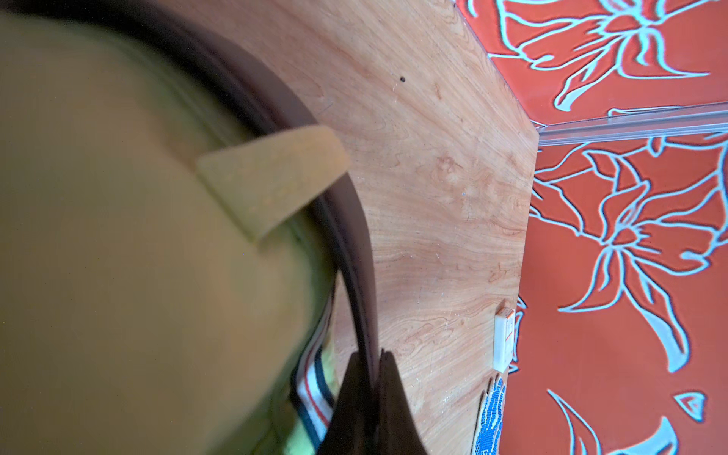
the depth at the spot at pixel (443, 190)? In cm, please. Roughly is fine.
The spot at pixel (443, 190) sits about 29 centimetres away.
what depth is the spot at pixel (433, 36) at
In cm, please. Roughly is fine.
Maybe 25 centimetres.
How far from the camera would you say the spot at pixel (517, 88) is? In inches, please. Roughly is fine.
The spot at pixel (517, 88) sits about 18 inches away.
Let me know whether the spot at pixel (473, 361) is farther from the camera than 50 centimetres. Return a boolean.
false
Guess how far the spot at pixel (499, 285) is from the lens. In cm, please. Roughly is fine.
It's 45 centimetres away.
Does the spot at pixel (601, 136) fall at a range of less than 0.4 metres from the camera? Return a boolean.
false
